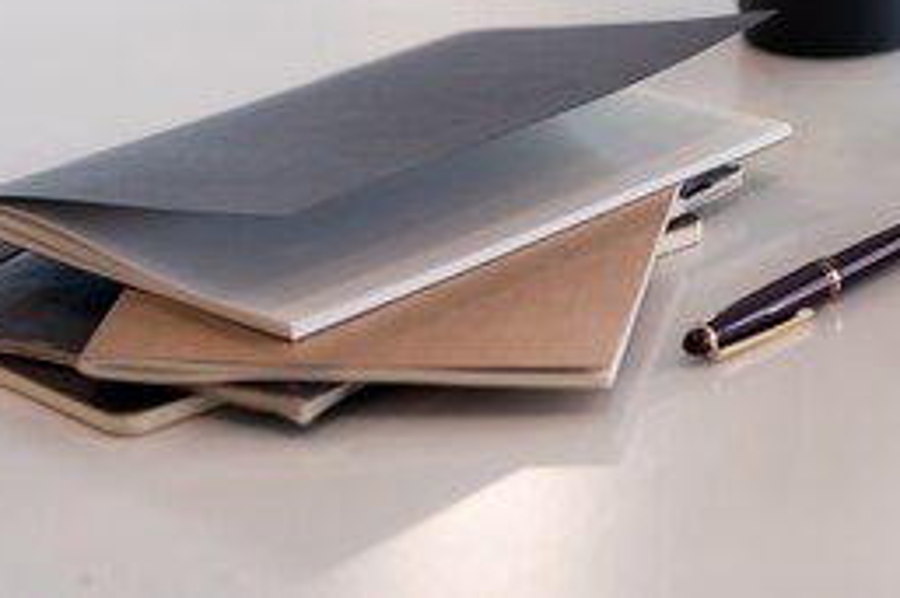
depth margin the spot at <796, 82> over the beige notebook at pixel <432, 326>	0.24 meters
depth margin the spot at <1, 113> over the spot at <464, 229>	0.21 meters
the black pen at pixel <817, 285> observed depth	1.35 meters
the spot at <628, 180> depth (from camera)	1.38 meters
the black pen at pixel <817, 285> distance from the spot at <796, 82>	0.20 meters
